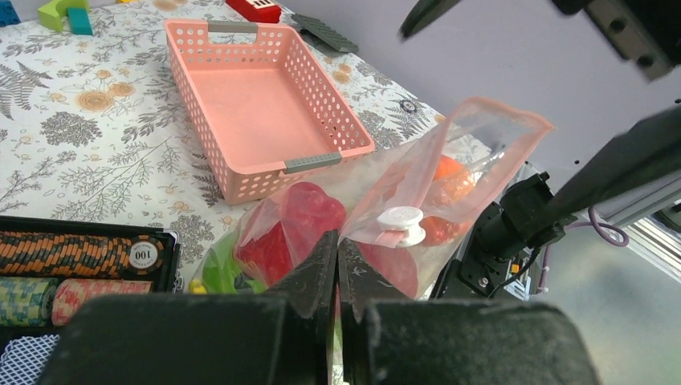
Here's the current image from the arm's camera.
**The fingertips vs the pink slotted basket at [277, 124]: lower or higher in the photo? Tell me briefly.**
The fingertips are lower in the photo.

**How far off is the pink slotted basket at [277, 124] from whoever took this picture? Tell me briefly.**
About 0.556m from the camera.

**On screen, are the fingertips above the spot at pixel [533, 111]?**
No.

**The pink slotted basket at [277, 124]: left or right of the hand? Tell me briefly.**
Left!

